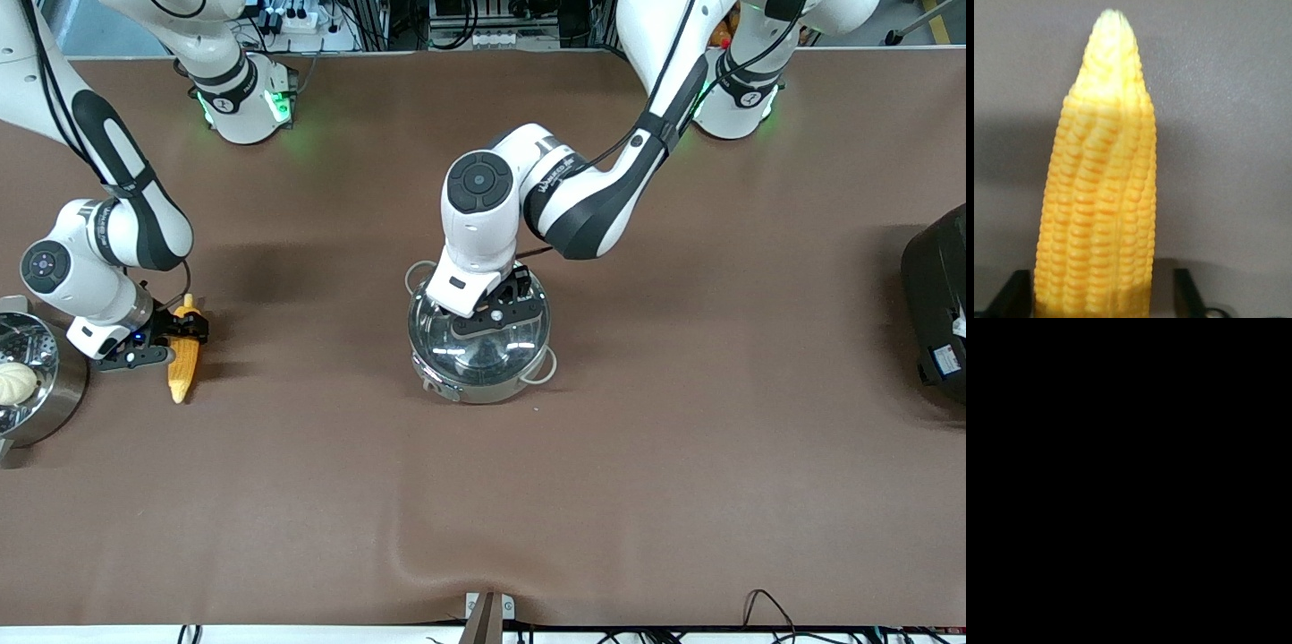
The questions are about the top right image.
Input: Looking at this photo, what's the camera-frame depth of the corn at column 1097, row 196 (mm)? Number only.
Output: 113
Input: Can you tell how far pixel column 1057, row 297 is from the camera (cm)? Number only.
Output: 11.8
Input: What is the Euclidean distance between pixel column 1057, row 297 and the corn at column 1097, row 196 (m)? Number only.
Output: 0.042
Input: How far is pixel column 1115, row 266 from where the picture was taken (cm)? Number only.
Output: 11.8
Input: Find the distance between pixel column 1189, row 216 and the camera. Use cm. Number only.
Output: 15.3
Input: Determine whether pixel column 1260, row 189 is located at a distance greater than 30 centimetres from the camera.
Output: No
